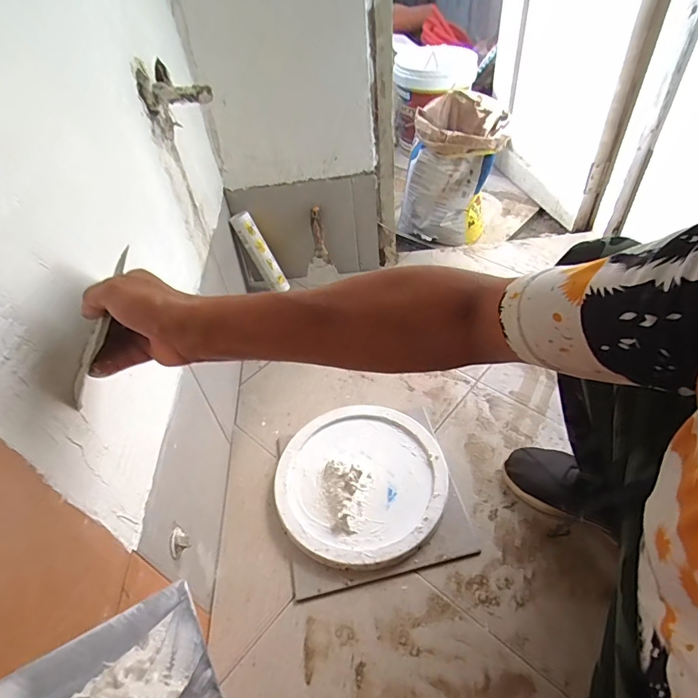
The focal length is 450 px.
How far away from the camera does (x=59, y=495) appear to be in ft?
1.272

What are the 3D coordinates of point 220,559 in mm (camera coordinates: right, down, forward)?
(-207, 345, 739)

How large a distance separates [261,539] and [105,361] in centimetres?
47.9

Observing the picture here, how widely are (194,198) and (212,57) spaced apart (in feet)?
1.005

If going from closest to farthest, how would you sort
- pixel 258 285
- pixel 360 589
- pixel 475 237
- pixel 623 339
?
pixel 623 339 < pixel 360 589 < pixel 258 285 < pixel 475 237

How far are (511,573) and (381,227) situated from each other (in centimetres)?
88.3

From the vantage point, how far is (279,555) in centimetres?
73.8

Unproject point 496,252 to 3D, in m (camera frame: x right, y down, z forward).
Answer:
(0.445, -0.290, 1.326)

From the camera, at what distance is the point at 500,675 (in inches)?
23.73

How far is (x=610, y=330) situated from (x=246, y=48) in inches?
38.31

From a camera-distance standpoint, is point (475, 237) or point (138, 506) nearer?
point (138, 506)

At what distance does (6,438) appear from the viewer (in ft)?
1.108

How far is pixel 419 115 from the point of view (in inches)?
49.23

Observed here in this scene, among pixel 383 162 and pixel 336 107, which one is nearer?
pixel 336 107

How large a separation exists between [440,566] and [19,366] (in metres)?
0.625

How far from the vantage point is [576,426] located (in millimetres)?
637

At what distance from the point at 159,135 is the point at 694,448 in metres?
0.803

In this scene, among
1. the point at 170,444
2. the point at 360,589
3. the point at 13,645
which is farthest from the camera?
the point at 360,589

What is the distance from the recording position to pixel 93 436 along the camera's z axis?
44.2 cm

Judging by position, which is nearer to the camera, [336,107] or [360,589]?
[360,589]

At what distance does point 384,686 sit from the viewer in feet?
1.986

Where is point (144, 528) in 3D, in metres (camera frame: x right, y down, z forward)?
(-0.232, 0.205, 0.520)

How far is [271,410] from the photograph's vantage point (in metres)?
0.955
